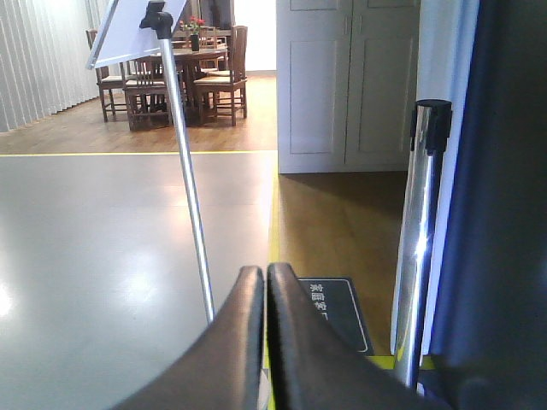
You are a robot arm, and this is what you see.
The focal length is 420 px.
### quick q: the spot at pixel <351, 36> farther from cam than the spot at pixel <155, 260>? Reply YES or NO.
YES

### distance camera the spot at pixel <259, 365>
(in centimetres) Roughly is fine.
The spot at pixel <259, 365> appears at a camera distance of 8 cm.

### Estimate how far from the lens the spot at pixel <275, 170> is. (in centimetres) Roughly is fine.
The camera is separated from the spot at pixel <275, 170> by 290 cm.

### If I drew a straight line from the spot at pixel <341, 42> to the spot at pixel <45, 266>, how long would it be, in centimetres? Roughly is fine.
The real-world distance between the spot at pixel <341, 42> and the spot at pixel <45, 266> is approximately 212 cm.

